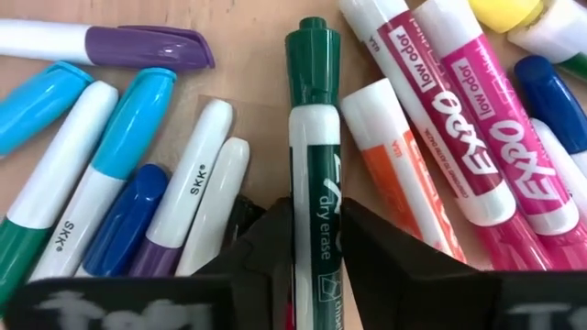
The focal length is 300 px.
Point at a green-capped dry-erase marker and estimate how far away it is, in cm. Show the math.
Pixel: (314, 165)
Opposite edges: (291, 173), (341, 173)
Size in the image = 341 - 291 = 50 px
True size ~ 1.6 cm
Depth = focal length * true size / size in the image = 300 * 1.6 / 50 = 9.6 cm
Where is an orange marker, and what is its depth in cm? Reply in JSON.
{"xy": [404, 174], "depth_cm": 9.5}
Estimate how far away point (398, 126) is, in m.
0.095
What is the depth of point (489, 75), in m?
0.095
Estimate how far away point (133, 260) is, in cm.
9.2
